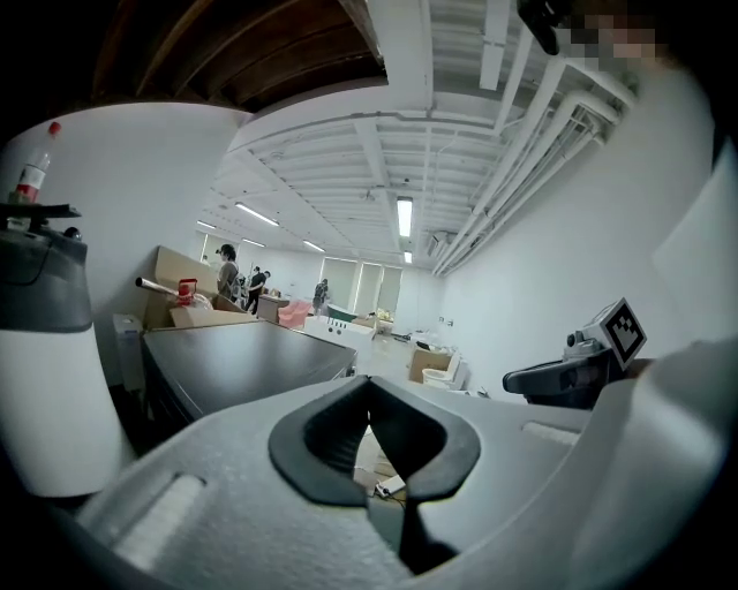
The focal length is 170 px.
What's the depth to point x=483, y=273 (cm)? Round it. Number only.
252
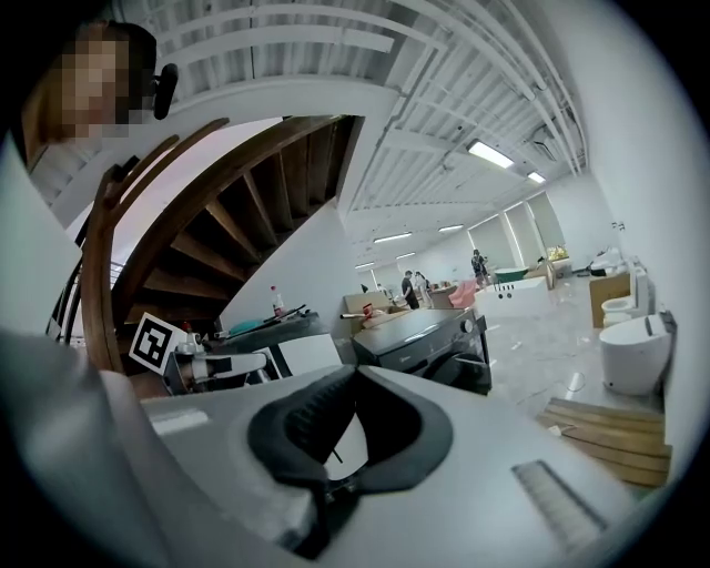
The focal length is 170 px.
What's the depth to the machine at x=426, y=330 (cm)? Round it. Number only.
74
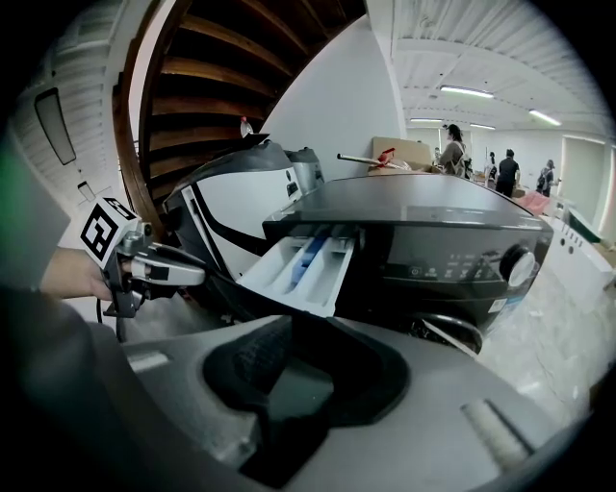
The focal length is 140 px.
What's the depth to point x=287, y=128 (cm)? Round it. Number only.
136
